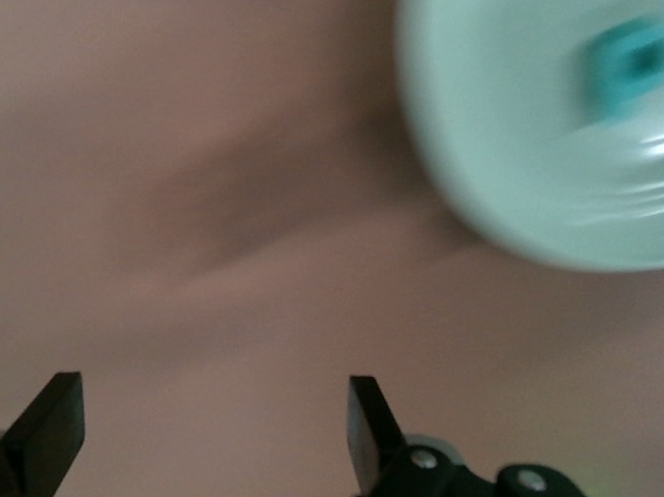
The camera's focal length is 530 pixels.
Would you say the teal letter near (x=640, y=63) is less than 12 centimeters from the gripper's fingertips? no
